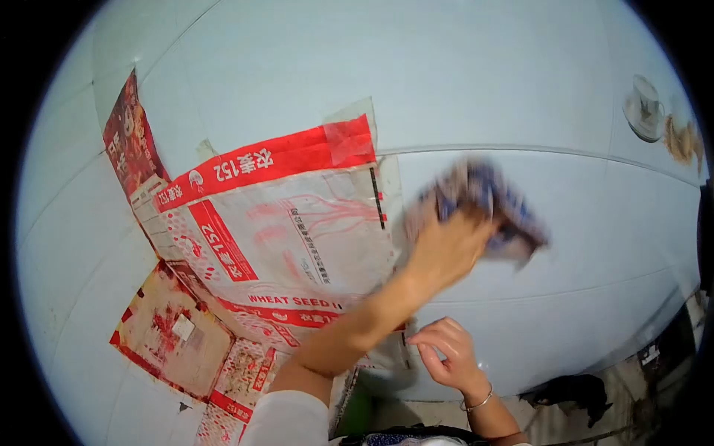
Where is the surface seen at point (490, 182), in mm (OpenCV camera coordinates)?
(137, -61, 222)

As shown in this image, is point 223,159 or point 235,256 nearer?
point 223,159

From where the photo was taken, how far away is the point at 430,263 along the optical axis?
0.921 ft

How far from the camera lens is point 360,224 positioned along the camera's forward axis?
328mm

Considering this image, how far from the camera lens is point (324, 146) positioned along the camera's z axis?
25.8 centimetres

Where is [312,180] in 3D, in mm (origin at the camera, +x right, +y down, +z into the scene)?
(-71, -75, 291)

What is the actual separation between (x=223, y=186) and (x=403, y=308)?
343mm

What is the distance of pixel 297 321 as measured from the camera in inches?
22.59

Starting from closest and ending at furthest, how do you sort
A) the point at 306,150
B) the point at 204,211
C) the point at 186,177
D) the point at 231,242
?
the point at 306,150, the point at 186,177, the point at 204,211, the point at 231,242

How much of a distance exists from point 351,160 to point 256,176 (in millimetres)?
149

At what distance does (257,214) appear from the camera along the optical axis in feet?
1.145

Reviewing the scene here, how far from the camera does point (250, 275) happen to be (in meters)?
0.486

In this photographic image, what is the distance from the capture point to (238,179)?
31.2 cm

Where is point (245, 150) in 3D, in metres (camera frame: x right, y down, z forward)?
(-0.176, -0.126, 0.283)

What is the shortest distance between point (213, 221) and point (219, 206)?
5.7cm

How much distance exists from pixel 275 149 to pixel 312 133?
0.061 metres

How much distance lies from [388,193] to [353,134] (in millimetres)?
89

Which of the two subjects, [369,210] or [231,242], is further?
[231,242]

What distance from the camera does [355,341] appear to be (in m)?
0.276

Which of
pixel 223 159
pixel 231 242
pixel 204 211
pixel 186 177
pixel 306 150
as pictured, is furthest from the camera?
pixel 231 242

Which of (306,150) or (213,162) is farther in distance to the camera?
(213,162)

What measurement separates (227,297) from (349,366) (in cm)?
48.9

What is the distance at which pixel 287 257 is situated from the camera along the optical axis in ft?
1.312
